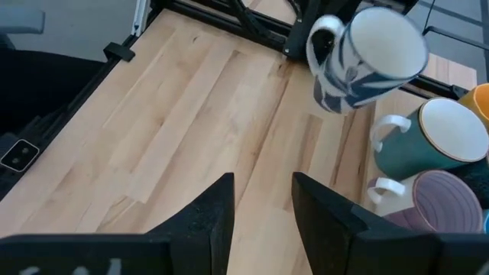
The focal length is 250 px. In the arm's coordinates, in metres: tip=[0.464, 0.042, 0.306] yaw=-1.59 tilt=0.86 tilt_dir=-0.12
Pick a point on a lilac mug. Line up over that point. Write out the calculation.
Lilac mug: at (429, 202)
Where the gripper would land: (225, 243)
Offset right in the image ≈ 0.231 m
Offset up in the image ≈ 0.035 m
Image right, in the arm's axes = (cos(yaw), sin(yaw)) = (cos(-1.59), sin(-1.59)) = (-0.019, -1.000)
Image up, in the arm's axes = (-sin(yaw), cos(yaw)) = (1.000, -0.019)
Move = offset right × image right + offset up × image up = 0.231 × (-0.019, -1.000) + 0.035 × (1.000, -0.019) = (0.031, -0.232) m
Target = tip + move = (0.464, 0.042) + (0.031, -0.232) = (0.495, -0.190) m
Length of the move = √(0.031² + (-0.232)²) = 0.234 m
Lined up already (within 0.02 m)? 0.234 ≥ 0.02, so no
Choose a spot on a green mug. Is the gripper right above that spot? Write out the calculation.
Green mug: at (437, 140)
Where the gripper would land: (225, 243)
Offset right in the image ≈ 0.255 m
Offset up in the image ≈ 0.111 m
Image right, in the arm's axes = (cos(yaw), sin(yaw)) = (cos(-1.59), sin(-1.59)) = (-0.019, -1.000)
Image up, in the arm's axes = (-sin(yaw), cos(yaw)) = (1.000, -0.019)
Move = offset right × image right + offset up × image up = 0.255 × (-0.019, -1.000) + 0.111 × (1.000, -0.019) = (0.106, -0.257) m
Target = tip + move = (0.464, 0.042) + (0.106, -0.257) = (0.570, -0.215) m
Length of the move = √(0.106² + (-0.257)²) = 0.278 m
Lined up (within 0.02 m)? 0.278 ≥ 0.02, so no
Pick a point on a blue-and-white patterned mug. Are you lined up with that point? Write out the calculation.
Blue-and-white patterned mug: at (377, 56)
Where the gripper would land: (225, 243)
Offset right in the image ≈ 0.128 m
Offset up in the image ≈ 0.149 m
Image right, in the arm's axes = (cos(yaw), sin(yaw)) = (cos(-1.59), sin(-1.59)) = (-0.019, -1.000)
Image up, in the arm's axes = (-sin(yaw), cos(yaw)) = (1.000, -0.019)
Move = offset right × image right + offset up × image up = 0.128 × (-0.019, -1.000) + 0.149 × (1.000, -0.019) = (0.147, -0.131) m
Target = tip + move = (0.464, 0.042) + (0.147, -0.131) = (0.611, -0.089) m
Length of the move = √(0.147² + (-0.131)²) = 0.197 m
Lined up (within 0.02 m)? 0.197 ≥ 0.02, so no
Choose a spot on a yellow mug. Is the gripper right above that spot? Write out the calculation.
Yellow mug: at (474, 100)
Where the gripper would land: (225, 243)
Offset right in the image ≈ 0.368 m
Offset up in the image ≈ 0.196 m
Image right, in the arm's axes = (cos(yaw), sin(yaw)) = (cos(-1.59), sin(-1.59)) = (-0.019, -1.000)
Image up, in the arm's axes = (-sin(yaw), cos(yaw)) = (1.000, -0.019)
Move = offset right × image right + offset up × image up = 0.368 × (-0.019, -1.000) + 0.196 × (1.000, -0.019) = (0.189, -0.372) m
Target = tip + move = (0.464, 0.042) + (0.189, -0.372) = (0.653, -0.330) m
Length of the move = √(0.189² + (-0.372)²) = 0.417 m
Lined up (within 0.02 m)? 0.417 ≥ 0.02, so no
